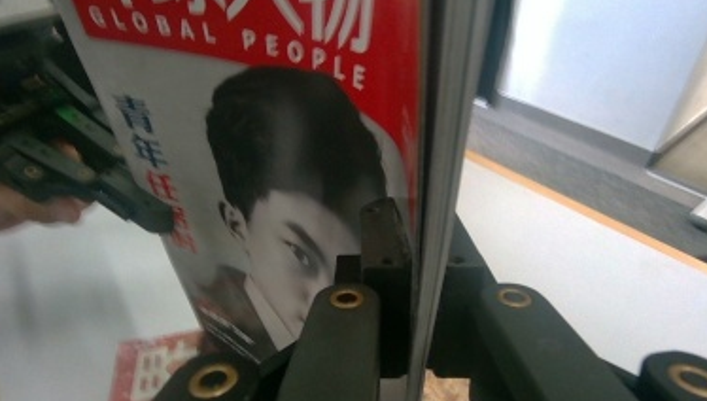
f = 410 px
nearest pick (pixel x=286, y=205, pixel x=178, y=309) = pixel x=286, y=205
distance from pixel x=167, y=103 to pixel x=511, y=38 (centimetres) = 191.0
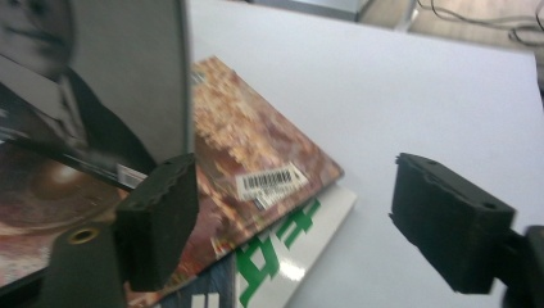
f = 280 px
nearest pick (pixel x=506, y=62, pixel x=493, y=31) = pixel x=506, y=62
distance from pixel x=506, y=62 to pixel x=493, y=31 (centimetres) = 175.2
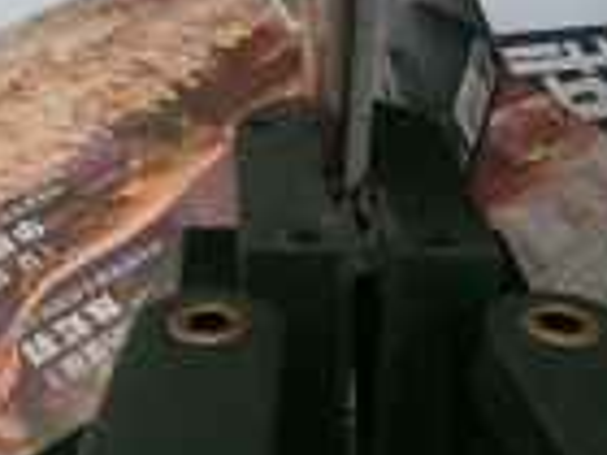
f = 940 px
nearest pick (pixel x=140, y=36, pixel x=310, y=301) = pixel x=310, y=301
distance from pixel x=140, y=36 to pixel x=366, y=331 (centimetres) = 23.5
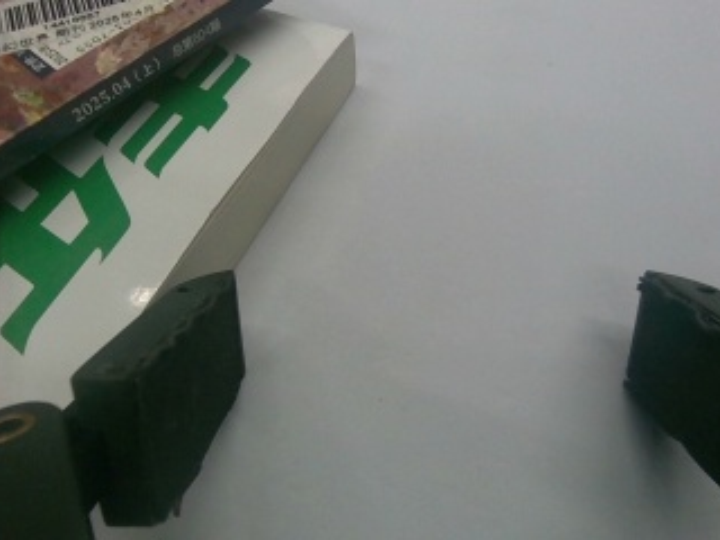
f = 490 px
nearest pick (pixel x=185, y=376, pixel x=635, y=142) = pixel x=185, y=376
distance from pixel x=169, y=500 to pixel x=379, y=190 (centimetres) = 8.4
